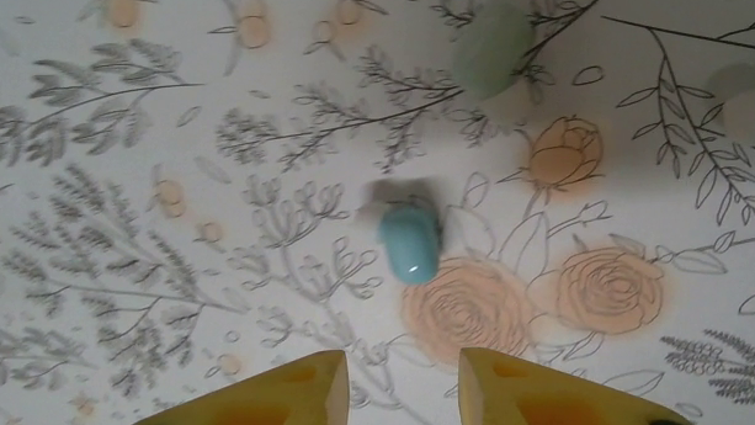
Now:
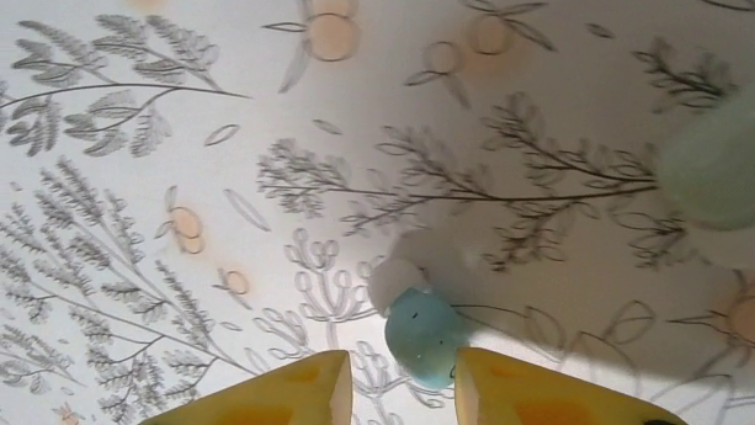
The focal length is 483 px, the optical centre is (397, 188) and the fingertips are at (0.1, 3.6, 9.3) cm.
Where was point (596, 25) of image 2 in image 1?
out of view
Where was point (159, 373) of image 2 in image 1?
[159, 334]
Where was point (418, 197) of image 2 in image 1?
[325, 131]
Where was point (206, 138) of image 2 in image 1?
[177, 121]
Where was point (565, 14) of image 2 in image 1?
out of view
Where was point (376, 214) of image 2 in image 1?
[301, 151]
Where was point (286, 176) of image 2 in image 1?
[237, 137]
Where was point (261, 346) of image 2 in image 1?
[236, 283]
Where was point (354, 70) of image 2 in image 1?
[271, 51]
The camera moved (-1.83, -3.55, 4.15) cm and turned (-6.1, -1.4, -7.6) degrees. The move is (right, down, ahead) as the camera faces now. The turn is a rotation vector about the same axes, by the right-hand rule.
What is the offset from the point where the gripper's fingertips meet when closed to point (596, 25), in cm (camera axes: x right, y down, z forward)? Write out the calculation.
Same point in image 1: out of view, so can't triangulate
Depth by eye ≈ 7.4 cm
Right of the camera = (x - centre x) · depth / focal length = (596 - 397) · 7.4 / 483 = 3.0 cm
Down from the camera = (y - centre y) · depth / focal length = (25 - 188) · 7.4 / 483 = -2.5 cm
Offset = (right, down, depth) - fingertips = (3.0, -2.5, 7.4) - (0.1, 3.6, 9.3) = (2.9, -6.1, -1.9) cm
Between the fingers? no
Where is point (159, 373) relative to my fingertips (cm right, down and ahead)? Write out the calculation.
Same point in image 1: (159, 334)
Lens distortion: small
With the camera's turn undone = (159, 334) rotated by (6.1, 1.4, 7.6) degrees = (165, 248)
Shift in y = 248 - 373 = -125 px
Pixels from centre = 248 - 188 = 60 px
Depth = (focal length · move down - pixels from centre · move ahead) / shift = (483 · (-3.55) - 60 · 4.15) / (-125) = (-1714.65 - 249) / (-125) = -1963.65 / (-125) = 15.7 cm
Right of the camera = (x - centre x) · depth / focal length = (159 - 397) · 15.7 / 483 = -7.7 cm
Down from the camera = (y - centre y) · depth / focal length = (373 - 188) · 15.7 / 483 = 6.0 cm
Offset = (right, down, depth) - fingertips = (-7.7, 6.0, 15.7) - (0.1, 3.6, 9.3) = (-7.8, 2.4, 6.4) cm
Between the fingers? no
